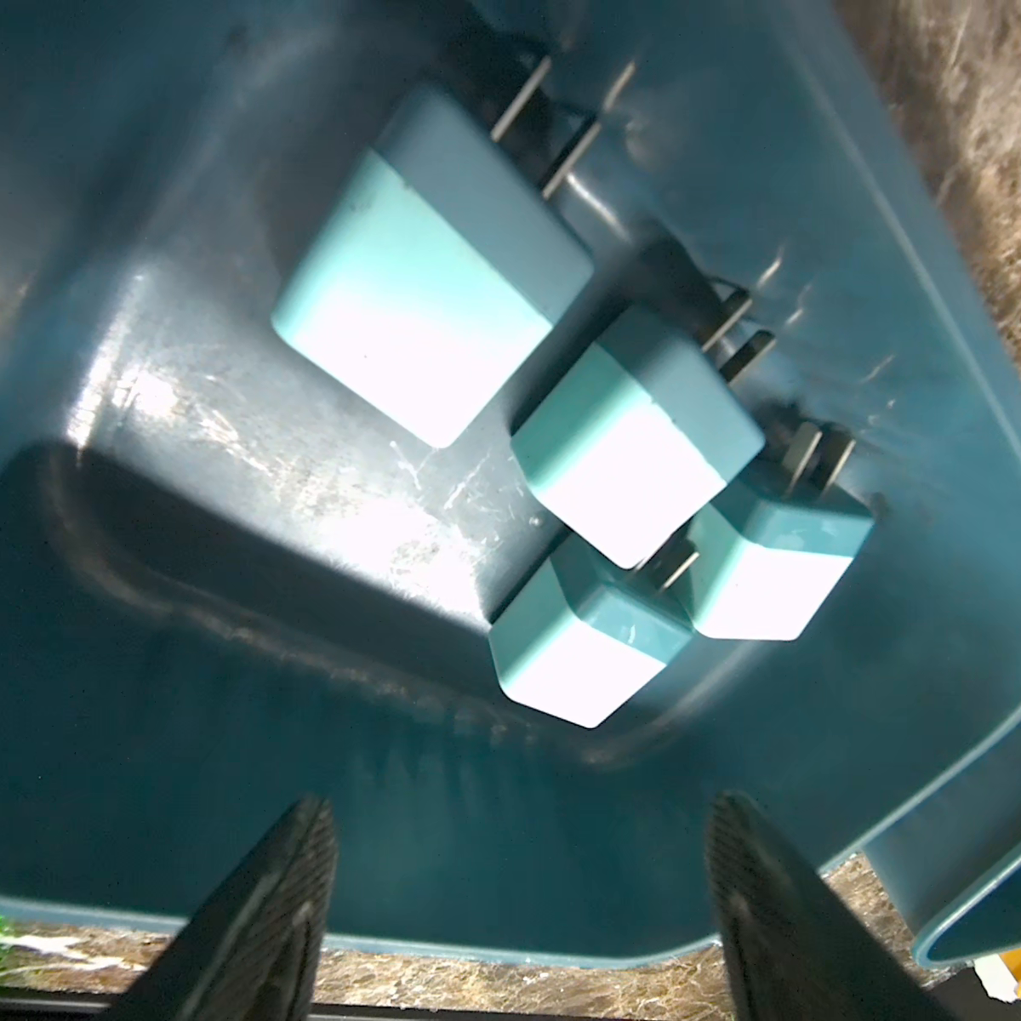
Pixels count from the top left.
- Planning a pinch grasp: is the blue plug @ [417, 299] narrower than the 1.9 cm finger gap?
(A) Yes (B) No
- B
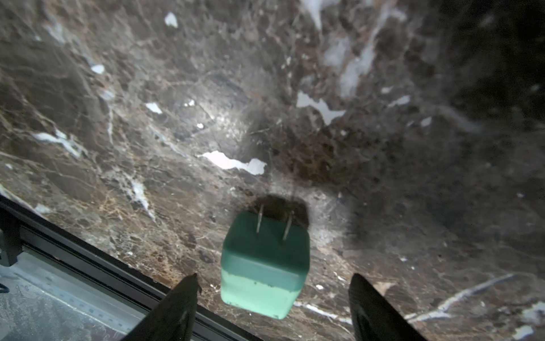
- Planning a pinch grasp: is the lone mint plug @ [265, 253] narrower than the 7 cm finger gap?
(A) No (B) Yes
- B
